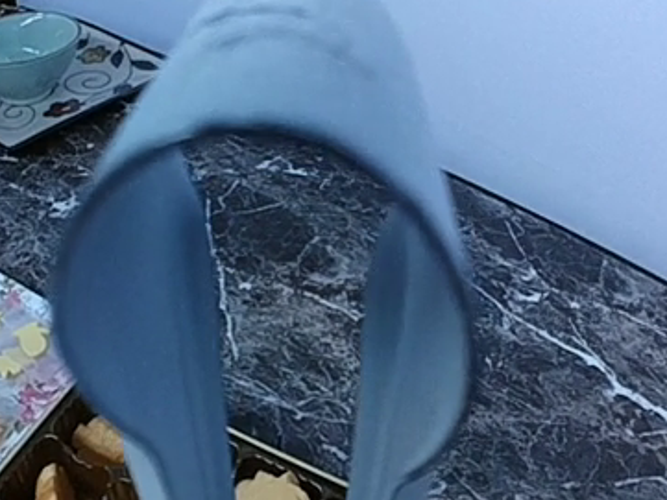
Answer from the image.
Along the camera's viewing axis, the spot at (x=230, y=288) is 42.6 centimeters out.
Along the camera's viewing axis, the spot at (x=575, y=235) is 57.3 centimeters out.
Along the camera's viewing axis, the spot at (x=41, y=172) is 48.4 centimeters out.
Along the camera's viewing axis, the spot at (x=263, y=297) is 42.5 centimeters out.
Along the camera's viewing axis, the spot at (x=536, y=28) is 48.9 centimeters out.
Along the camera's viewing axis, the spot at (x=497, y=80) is 53.2 centimeters out.
